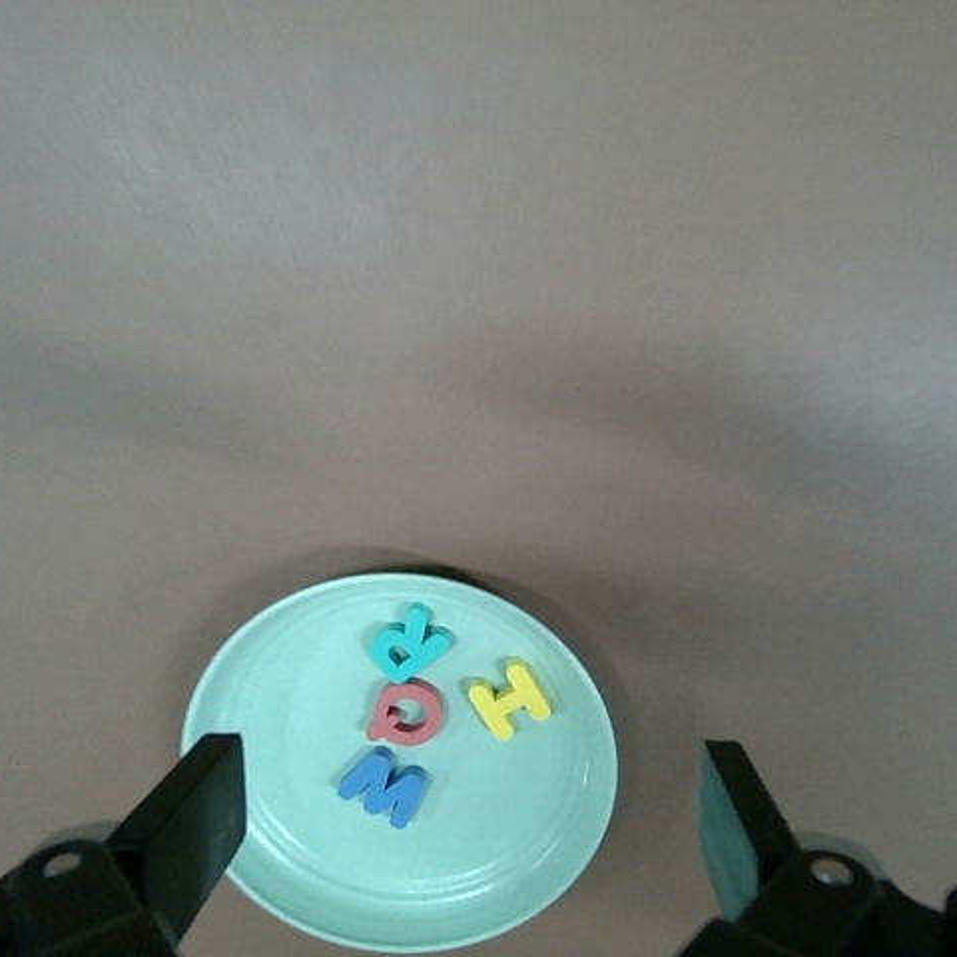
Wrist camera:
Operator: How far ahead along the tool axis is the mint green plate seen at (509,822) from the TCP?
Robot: 0.211 metres.
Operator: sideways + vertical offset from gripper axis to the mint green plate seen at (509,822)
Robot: Right by 0.003 metres, down by 0.124 metres.
